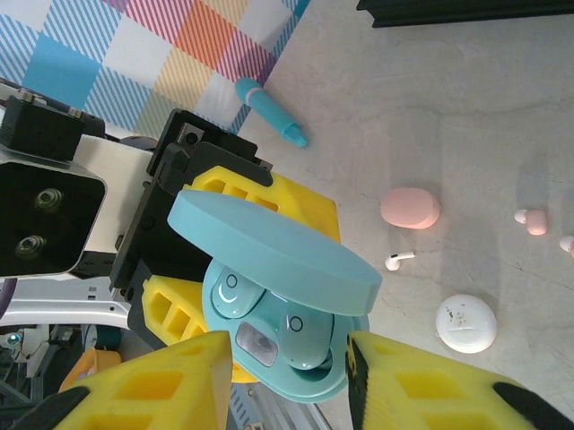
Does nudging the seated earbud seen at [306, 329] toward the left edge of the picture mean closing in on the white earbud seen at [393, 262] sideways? No
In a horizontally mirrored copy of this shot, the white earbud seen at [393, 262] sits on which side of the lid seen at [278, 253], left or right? Left
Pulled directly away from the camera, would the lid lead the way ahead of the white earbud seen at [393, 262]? No
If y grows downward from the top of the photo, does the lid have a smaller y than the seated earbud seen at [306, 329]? Yes
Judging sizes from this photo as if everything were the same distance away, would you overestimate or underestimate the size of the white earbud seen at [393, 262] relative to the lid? Underestimate
